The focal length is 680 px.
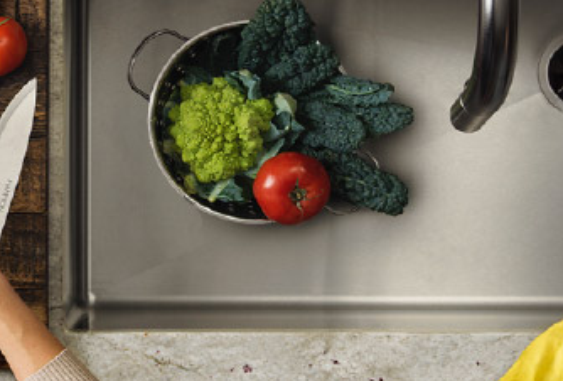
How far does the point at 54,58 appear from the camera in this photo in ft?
2.80

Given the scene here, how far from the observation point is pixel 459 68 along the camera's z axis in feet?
3.40

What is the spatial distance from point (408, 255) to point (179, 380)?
1.29ft

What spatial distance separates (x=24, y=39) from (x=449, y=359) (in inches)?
26.9

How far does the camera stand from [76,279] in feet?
3.27

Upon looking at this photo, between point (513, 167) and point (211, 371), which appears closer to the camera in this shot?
point (211, 371)

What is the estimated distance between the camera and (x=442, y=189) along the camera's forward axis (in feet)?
3.46

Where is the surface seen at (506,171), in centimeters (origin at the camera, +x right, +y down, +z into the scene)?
(34, -3, 106)

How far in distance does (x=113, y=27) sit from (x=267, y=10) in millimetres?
244

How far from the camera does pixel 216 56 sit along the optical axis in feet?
3.17

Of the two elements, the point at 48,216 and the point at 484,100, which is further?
the point at 48,216

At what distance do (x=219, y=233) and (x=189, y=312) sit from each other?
0.13 metres

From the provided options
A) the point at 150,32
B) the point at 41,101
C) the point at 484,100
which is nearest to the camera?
the point at 484,100

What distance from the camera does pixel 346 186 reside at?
0.98 metres

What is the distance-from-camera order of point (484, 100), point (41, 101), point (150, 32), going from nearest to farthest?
point (484, 100)
point (41, 101)
point (150, 32)

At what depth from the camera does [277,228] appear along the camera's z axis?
1040 millimetres

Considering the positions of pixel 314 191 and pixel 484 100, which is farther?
pixel 314 191

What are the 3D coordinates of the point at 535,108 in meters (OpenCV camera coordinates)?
(0.39, -0.13, 1.05)

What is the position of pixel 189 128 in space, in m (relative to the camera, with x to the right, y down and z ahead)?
(-0.13, -0.08, 0.91)

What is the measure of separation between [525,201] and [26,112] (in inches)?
29.2

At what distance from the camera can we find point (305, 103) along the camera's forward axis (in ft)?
3.18

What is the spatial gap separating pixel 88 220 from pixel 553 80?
75cm

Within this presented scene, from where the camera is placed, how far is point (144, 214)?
1030 millimetres
